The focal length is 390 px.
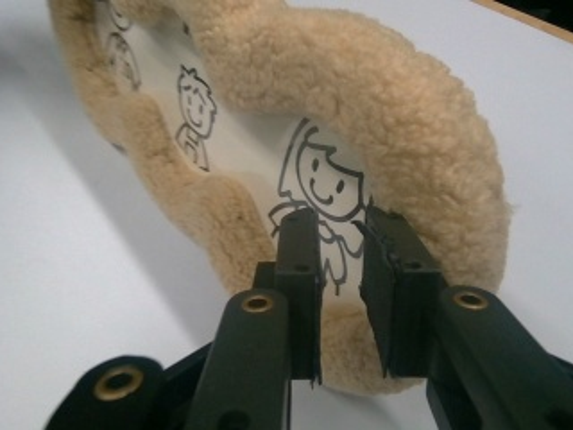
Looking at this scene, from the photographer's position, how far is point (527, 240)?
0.692ft

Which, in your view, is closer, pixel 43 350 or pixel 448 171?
pixel 448 171

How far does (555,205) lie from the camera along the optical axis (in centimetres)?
22.7

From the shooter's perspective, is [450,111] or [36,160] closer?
[450,111]

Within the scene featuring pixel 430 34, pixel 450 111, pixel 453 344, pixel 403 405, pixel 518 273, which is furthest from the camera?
pixel 430 34

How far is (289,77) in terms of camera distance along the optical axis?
4.01 inches

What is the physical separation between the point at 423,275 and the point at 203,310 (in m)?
0.137

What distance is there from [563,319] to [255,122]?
0.175m

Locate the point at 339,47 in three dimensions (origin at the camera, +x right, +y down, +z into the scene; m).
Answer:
(0.013, -0.041, 0.094)

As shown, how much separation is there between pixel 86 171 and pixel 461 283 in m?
0.227

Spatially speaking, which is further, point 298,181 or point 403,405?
point 403,405

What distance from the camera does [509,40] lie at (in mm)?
347

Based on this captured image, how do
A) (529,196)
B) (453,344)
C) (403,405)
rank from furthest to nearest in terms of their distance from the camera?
(529,196)
(403,405)
(453,344)

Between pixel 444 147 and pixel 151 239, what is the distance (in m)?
0.166

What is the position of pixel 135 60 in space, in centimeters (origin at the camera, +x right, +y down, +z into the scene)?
(-8.3, -8.5, 21.8)

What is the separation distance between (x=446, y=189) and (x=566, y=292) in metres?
0.155

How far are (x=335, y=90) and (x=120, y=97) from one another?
178 millimetres

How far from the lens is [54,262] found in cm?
20.1

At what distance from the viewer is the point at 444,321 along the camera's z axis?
0.066 meters

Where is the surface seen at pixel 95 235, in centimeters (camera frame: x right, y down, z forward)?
(-10.1, 1.1, 21.2)

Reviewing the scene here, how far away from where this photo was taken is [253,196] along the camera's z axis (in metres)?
0.170

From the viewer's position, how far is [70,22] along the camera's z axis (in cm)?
24.3

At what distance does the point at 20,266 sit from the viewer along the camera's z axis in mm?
199
